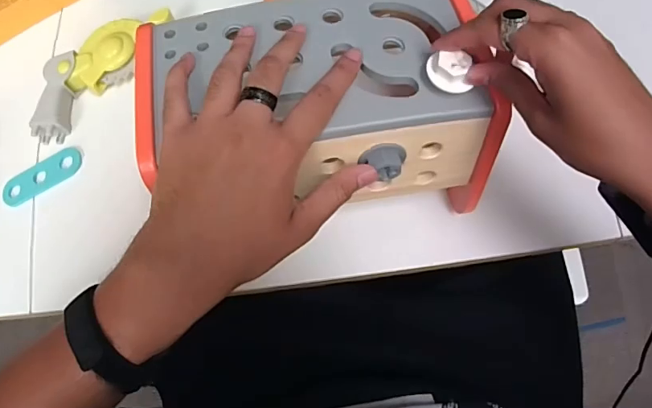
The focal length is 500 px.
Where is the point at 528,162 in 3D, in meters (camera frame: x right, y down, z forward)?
(0.196, -0.043, 0.452)

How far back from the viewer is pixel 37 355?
0.252 m

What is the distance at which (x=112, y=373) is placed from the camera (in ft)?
0.852

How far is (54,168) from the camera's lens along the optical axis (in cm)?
47.7

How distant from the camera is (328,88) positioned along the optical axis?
30.0 cm

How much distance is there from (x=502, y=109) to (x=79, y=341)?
303 millimetres

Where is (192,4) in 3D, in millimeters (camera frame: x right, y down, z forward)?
(-159, -245, 553)

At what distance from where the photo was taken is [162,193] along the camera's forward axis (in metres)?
0.275

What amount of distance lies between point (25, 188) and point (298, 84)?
348 millimetres

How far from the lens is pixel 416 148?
34.0 centimetres

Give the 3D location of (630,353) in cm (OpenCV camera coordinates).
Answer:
(78.3, 35.8, 104.2)

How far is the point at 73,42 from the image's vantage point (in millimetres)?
545

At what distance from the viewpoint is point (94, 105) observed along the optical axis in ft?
1.650

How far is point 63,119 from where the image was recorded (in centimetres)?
48.2
